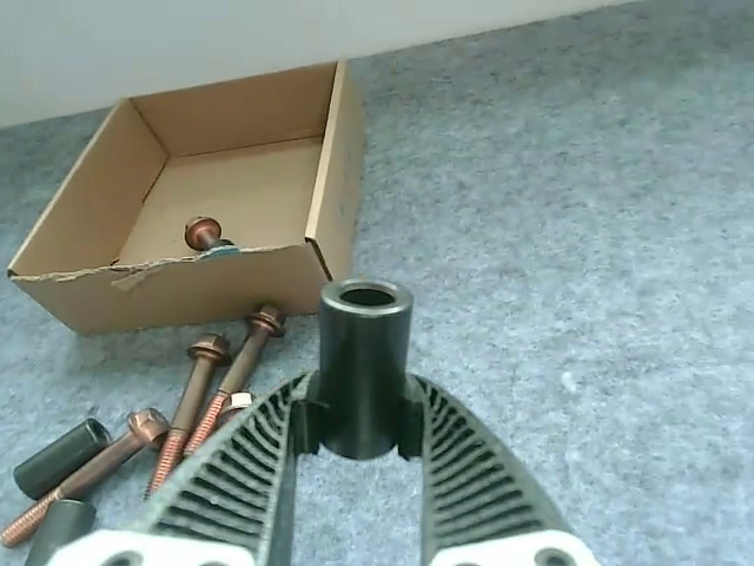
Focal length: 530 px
If you read the photo like a line of English text, does the cardboard box near (260, 153) come after or before the middle?
Options: after | before
before
Would panning the wrist camera slightly right bring the cardboard box near (260, 153) nearer the image centre?
Options: yes | no
no
